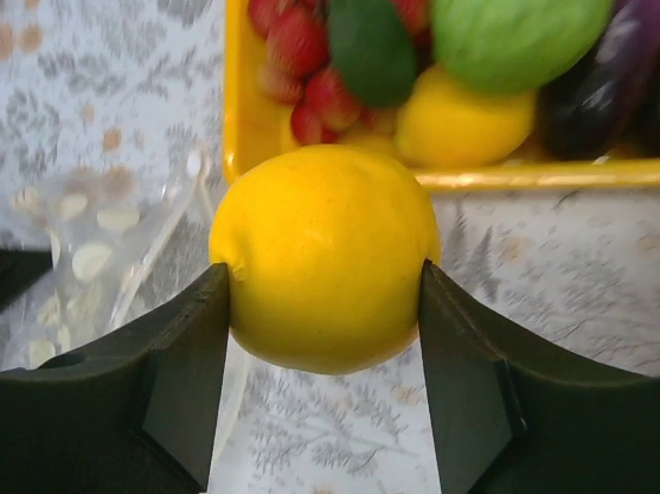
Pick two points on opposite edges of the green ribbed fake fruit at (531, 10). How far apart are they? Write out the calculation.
Real size ≈ 7.3 cm
Edges: (430, 10), (610, 10)
Apparent size = 610 - 430 = 180 px
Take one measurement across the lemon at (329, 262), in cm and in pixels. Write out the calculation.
Real size ≈ 7.2 cm
Edges: (296, 151), (362, 369)
Apparent size = sqrt((362 - 296)^2 + (369 - 151)^2) = 228 px
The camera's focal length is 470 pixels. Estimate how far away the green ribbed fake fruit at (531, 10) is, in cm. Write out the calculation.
Distance from the camera = focal length * real size / apparent size = 470 * 7.3 / 180 = 19.1 cm
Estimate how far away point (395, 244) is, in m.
0.136
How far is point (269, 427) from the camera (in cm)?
34.4
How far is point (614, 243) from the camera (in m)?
0.281
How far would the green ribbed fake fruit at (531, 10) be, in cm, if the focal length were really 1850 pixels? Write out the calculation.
Distance from the camera = focal length * real size / apparent size = 1850 * 7.3 / 180 = 75.0 cm
